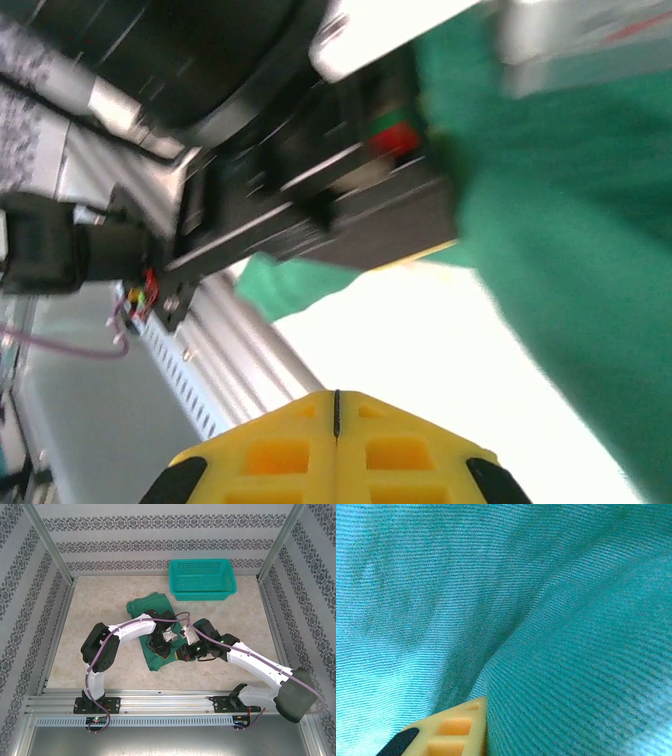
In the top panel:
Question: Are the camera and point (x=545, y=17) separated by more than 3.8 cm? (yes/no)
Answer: Yes.

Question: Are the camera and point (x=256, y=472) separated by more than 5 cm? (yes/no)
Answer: Yes.

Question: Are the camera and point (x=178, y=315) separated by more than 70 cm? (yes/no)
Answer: No.

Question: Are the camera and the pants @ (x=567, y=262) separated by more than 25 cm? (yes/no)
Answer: No.

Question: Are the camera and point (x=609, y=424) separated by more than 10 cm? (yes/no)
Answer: Yes.

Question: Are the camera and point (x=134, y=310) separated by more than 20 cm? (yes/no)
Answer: Yes.

